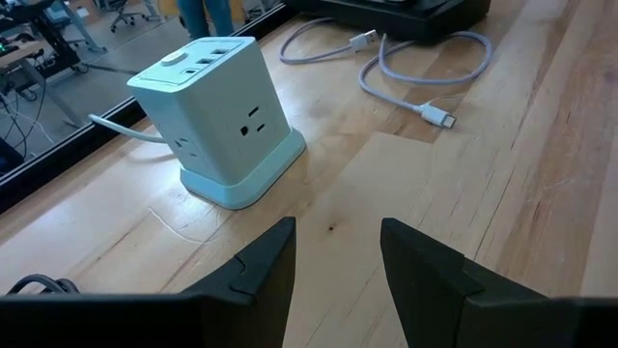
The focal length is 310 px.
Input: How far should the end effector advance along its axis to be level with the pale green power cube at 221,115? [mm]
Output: around 87 millimeters
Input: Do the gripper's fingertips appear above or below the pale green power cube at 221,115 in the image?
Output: below
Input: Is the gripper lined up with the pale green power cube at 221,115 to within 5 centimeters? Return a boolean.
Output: false
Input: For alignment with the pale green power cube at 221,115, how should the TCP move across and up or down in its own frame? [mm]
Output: left: 63 millimeters / up: 26 millimeters
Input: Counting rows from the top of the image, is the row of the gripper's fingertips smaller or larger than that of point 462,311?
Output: smaller
